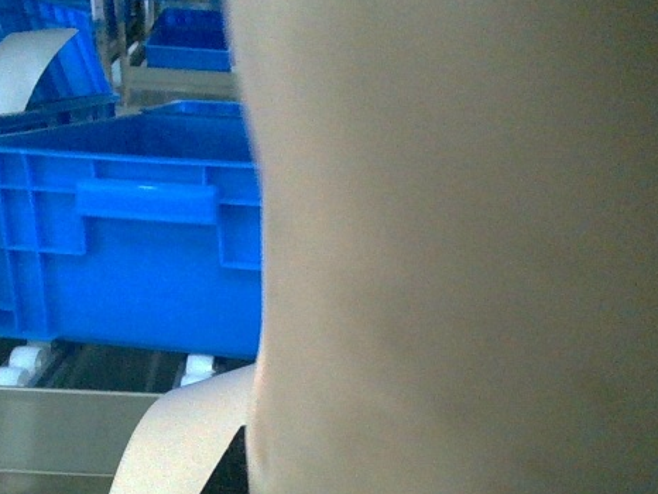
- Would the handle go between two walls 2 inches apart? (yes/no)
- Yes.
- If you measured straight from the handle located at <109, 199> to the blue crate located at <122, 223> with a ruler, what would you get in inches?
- Around 0.9 inches, point to point.
